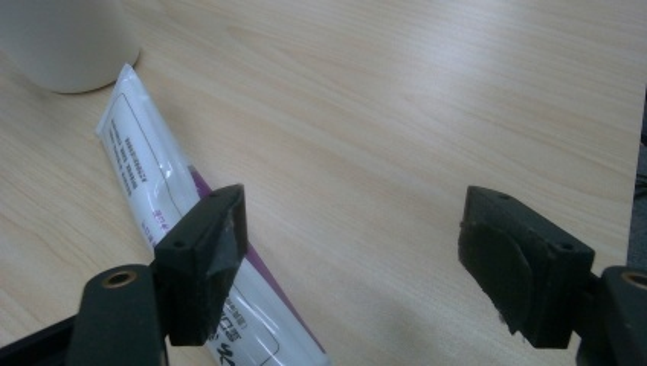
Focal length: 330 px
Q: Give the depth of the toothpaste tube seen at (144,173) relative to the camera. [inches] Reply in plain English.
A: In this image, the depth of the toothpaste tube seen at (144,173) is roughly 5.5 in.
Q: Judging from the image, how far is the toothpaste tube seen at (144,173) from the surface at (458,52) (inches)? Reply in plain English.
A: The actual distance between the toothpaste tube seen at (144,173) and the surface at (458,52) is close to 8.4 in.
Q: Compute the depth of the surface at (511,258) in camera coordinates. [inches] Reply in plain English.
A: The surface at (511,258) sits 2.9 in from the camera.
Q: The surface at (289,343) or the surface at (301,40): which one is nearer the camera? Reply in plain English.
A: Comparing the surface at (289,343) and the surface at (301,40), the smaller distance from the camera belongs to the surface at (289,343).
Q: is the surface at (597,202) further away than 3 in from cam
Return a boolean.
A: true
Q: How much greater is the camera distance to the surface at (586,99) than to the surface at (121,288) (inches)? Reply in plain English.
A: The depth gap between the surface at (121,288) and the farther surface at (586,99) is 5.7 in.
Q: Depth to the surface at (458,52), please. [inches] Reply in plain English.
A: The depth of the surface at (458,52) is 9.1 in.
